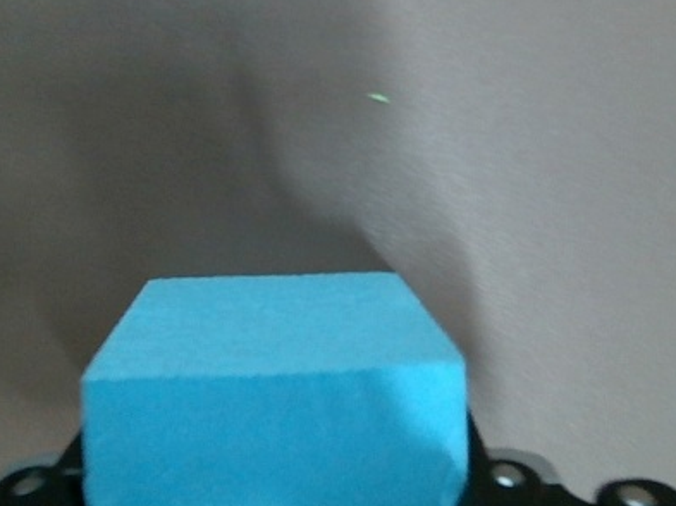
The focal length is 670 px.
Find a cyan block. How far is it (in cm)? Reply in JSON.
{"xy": [276, 422], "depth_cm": 9.8}
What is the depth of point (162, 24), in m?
0.15
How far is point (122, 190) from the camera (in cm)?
14.9
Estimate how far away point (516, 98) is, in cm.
15.6
